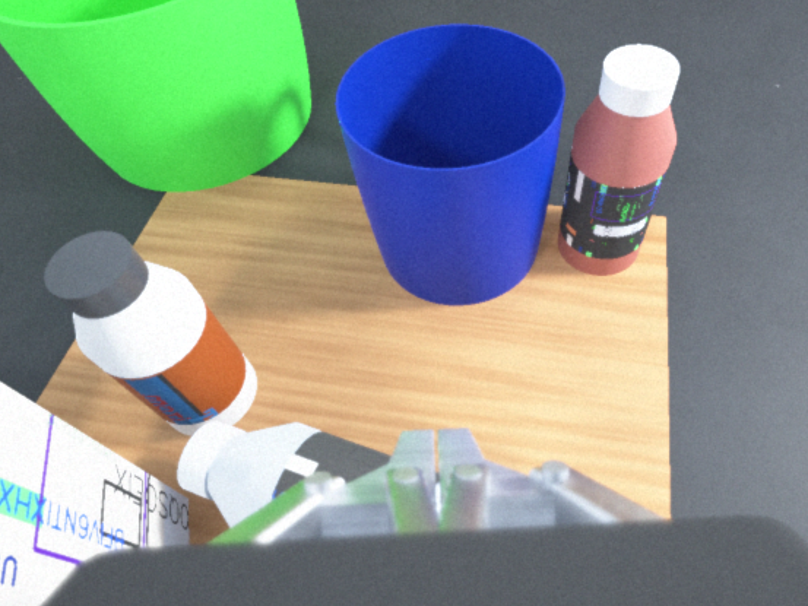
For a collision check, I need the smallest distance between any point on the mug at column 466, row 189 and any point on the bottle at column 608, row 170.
7 mm
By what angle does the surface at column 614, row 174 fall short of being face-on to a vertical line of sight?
89°
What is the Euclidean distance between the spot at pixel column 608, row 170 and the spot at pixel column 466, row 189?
69 mm
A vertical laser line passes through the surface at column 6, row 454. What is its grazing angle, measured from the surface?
0°
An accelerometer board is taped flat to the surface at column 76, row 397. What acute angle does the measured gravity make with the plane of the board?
90°
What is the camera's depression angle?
56°
